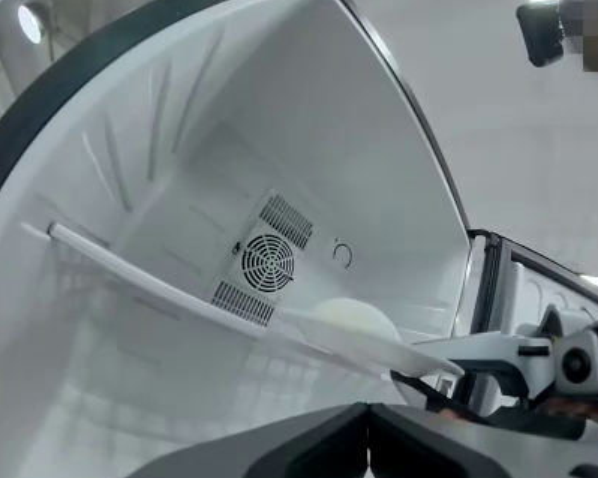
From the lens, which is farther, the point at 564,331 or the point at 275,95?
the point at 275,95

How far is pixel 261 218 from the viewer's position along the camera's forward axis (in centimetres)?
33.0

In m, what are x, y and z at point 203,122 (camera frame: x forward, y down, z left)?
(0.254, -0.132, 0.109)

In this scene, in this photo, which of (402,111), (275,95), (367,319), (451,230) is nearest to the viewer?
(367,319)

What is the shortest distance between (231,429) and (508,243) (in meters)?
0.489

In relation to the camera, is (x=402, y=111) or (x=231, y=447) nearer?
(x=231, y=447)

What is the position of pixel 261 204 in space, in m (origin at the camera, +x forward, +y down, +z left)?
(0.332, -0.048, 0.052)

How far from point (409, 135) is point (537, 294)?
0.949 feet

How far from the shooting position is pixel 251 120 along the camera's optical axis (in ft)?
0.961

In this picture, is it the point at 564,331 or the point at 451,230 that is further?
the point at 451,230

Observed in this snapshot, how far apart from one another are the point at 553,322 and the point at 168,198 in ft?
1.235

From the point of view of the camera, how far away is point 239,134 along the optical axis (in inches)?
12.59

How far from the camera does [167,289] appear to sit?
0.376ft

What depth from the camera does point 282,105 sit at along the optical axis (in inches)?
10.08

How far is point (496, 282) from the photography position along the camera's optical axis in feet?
0.734

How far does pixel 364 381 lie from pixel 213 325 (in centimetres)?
22.5

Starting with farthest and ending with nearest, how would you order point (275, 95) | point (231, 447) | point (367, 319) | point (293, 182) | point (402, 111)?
point (293, 182) > point (275, 95) > point (402, 111) > point (367, 319) > point (231, 447)

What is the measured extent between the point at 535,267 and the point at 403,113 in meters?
0.293

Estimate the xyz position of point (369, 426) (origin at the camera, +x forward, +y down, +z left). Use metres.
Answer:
(0.076, 0.084, -0.028)

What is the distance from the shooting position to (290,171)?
1.137ft

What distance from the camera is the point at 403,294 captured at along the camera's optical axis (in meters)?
0.317

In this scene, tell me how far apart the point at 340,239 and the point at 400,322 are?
185mm

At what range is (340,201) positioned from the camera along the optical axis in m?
0.350
